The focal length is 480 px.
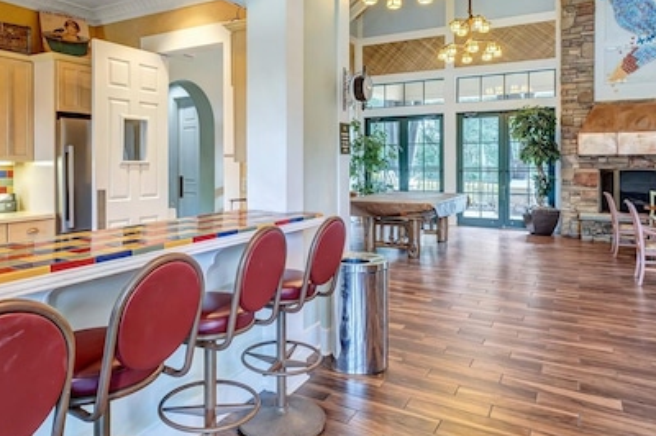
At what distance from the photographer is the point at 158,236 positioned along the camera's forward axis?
6.32 ft

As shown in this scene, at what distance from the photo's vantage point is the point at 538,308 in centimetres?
447

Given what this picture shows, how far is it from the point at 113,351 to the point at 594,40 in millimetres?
8963

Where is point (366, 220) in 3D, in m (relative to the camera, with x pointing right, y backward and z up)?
(0.51, -6.75, -0.01)

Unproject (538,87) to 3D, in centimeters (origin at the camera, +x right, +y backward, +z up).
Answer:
(371, -867, 235)

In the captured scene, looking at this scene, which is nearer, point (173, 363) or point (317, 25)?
point (173, 363)

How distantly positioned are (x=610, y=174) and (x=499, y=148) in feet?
5.89

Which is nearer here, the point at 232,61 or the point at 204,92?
the point at 232,61

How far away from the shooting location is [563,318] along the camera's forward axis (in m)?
4.21

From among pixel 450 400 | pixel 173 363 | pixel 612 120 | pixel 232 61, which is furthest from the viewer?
pixel 612 120

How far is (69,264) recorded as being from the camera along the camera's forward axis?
55.6 inches

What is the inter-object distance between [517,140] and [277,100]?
7.05 metres

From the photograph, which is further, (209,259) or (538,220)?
(538,220)

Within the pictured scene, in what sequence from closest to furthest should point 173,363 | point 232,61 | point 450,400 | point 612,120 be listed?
point 173,363 → point 450,400 → point 232,61 → point 612,120

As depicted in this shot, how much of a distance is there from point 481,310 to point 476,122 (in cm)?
576

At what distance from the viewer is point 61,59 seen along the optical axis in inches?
157

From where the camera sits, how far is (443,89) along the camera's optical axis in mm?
9434

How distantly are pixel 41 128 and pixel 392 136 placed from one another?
7309mm

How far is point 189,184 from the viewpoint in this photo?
22.2 feet

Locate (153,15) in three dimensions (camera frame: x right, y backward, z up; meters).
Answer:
(-1.66, -4.26, 1.92)

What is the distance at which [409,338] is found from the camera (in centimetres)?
371

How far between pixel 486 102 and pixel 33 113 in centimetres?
762

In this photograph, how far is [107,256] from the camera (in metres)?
1.53
